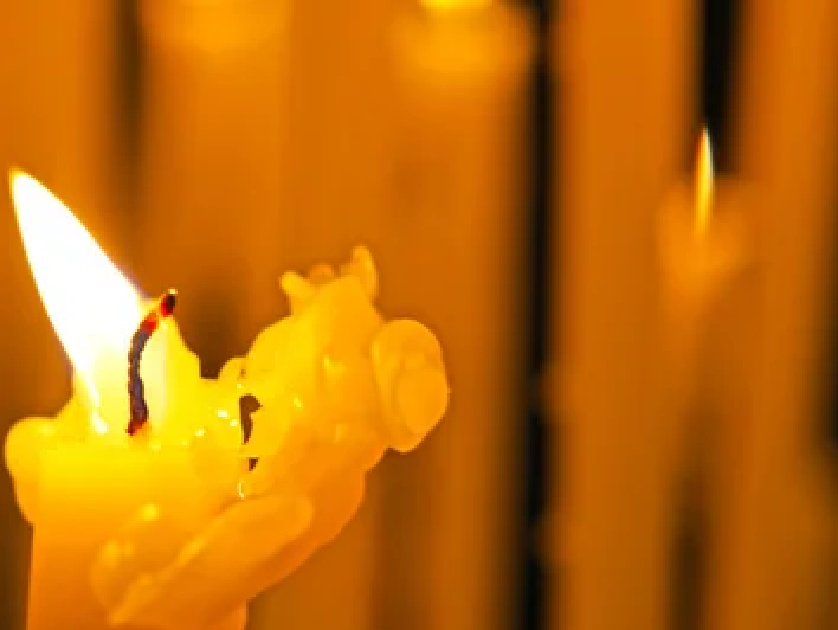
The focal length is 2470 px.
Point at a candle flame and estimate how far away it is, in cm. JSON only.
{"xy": [79, 292], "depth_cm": 17.4}
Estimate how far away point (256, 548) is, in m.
0.16
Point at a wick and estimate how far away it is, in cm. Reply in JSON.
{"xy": [138, 356], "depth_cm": 16.4}
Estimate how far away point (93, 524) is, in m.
0.16
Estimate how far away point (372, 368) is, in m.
0.16
